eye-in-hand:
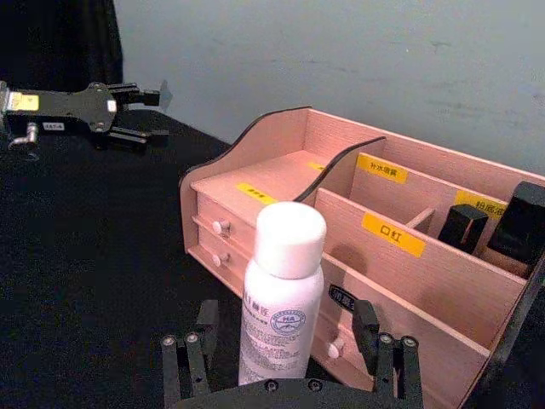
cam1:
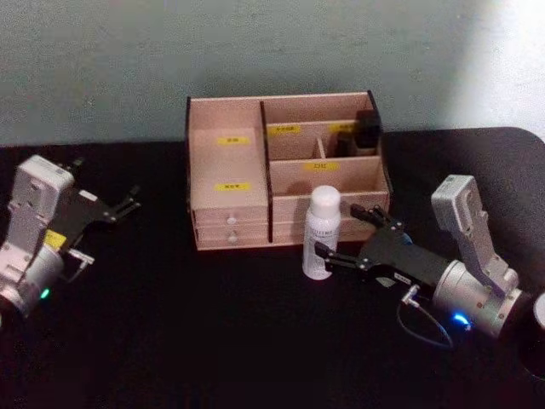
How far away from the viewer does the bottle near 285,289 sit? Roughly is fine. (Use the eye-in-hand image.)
roughly 0.17 meters
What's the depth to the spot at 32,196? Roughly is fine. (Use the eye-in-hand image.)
roughly 0.45 meters
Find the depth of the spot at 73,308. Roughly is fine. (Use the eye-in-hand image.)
roughly 0.29 meters
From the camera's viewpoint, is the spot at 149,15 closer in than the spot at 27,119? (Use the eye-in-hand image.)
no
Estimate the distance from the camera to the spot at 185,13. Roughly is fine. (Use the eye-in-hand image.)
roughly 0.67 meters
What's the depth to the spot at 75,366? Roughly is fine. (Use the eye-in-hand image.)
roughly 0.24 meters
